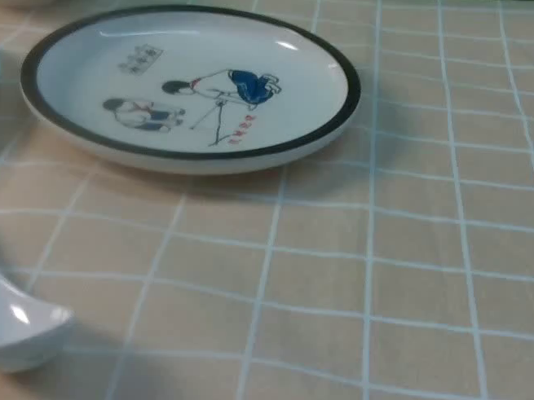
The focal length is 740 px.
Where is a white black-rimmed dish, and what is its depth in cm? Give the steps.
Location: (194, 90)
Endpoints: (22, 90), (359, 90)
Apparent size = 359 - 22 = 337 px
Real size ~ 18.8 cm
Distance from the camera = focal length * real size / apparent size = 740 * 18.8 / 337 = 41.3 cm
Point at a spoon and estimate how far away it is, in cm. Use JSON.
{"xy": [9, 326], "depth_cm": 29.8}
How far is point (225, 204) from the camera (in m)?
0.380
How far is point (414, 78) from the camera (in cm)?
51.3
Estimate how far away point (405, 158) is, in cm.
43.5
